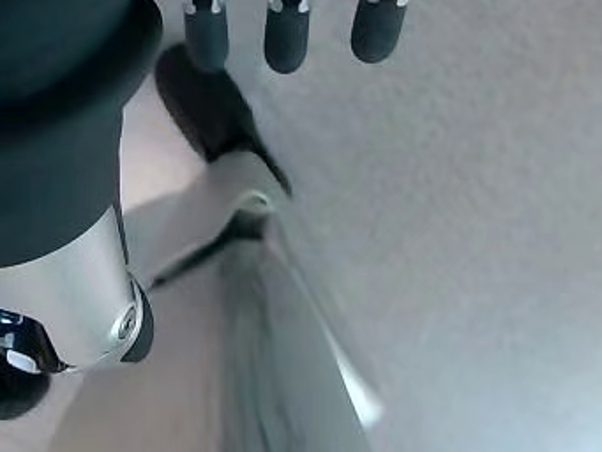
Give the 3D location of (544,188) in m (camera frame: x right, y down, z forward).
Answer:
(0.248, -0.041, 0.616)

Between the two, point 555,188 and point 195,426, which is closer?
point 195,426

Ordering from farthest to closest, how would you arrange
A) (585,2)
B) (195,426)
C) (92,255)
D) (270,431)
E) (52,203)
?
(585,2)
(195,426)
(270,431)
(92,255)
(52,203)

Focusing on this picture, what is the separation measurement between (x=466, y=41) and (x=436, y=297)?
273mm

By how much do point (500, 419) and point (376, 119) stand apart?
0.386 m

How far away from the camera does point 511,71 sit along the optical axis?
1.871 ft

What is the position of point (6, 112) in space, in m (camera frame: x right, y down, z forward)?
(-0.041, -0.016, 0.073)

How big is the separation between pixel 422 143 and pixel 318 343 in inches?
17.39

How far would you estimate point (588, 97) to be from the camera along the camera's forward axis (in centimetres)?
58.7

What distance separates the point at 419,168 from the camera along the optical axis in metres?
0.597

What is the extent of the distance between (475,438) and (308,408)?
24.81 inches

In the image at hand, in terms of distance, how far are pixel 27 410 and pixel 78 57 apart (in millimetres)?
648

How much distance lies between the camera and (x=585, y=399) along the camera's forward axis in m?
0.708

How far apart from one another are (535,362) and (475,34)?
1.224ft

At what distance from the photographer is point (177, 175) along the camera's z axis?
0.590 m

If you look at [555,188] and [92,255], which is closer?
[92,255]

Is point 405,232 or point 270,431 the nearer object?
point 270,431

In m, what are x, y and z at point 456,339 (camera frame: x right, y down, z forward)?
(0.170, 0.125, 0.669)

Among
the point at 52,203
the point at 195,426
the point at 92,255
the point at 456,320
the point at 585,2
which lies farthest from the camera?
the point at 456,320

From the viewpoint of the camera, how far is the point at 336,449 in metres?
0.142

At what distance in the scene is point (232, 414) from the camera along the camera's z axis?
6.53 inches

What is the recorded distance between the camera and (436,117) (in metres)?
0.580

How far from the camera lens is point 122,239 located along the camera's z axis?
156mm
